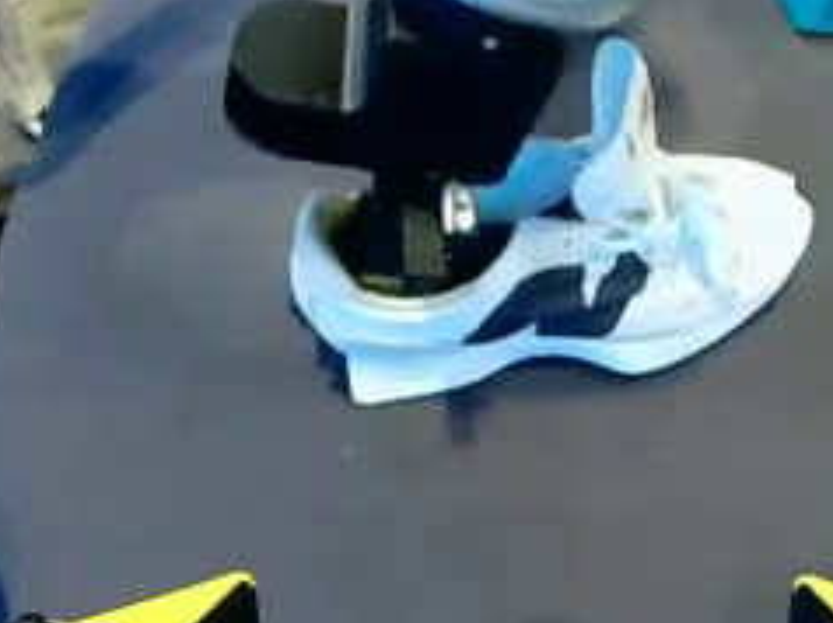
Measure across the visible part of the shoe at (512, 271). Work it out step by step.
Actual span ≈ 24.4 cm
Opposite edges: (343, 358), (733, 159)
Apparent span = √((733 − 343)² + (358 − 159)²) = 438 px
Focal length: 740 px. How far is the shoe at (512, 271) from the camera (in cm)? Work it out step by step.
Distance = focal length × actual span ÷ apparent span = 740 × 24.4 ÷ 438 = 41.2 cm
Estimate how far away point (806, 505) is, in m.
0.381
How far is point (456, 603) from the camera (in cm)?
36.4
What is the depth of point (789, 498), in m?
0.383
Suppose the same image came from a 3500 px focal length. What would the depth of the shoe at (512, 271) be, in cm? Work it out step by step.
Distance = focal length × actual span ÷ apparent span = 3500 × 24.4 ÷ 438 = 195.0 cm
